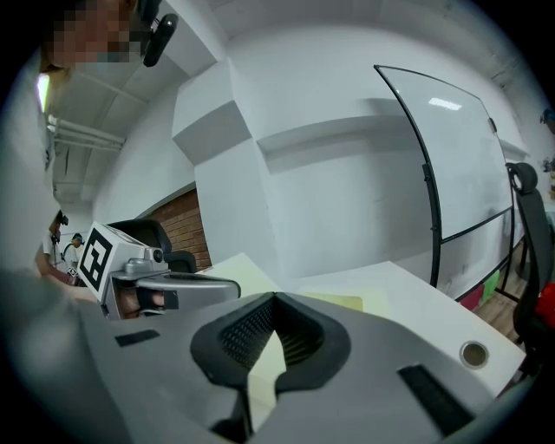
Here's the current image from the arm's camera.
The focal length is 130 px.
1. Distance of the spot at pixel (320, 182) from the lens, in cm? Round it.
69
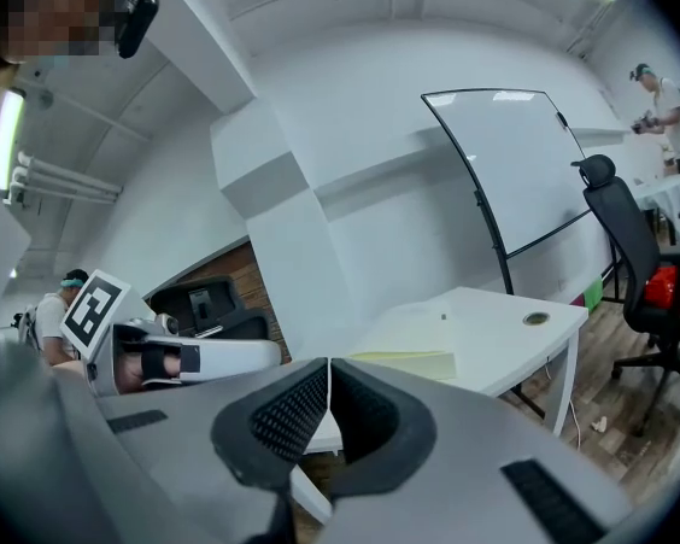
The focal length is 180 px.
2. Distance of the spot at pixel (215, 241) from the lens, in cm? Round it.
97
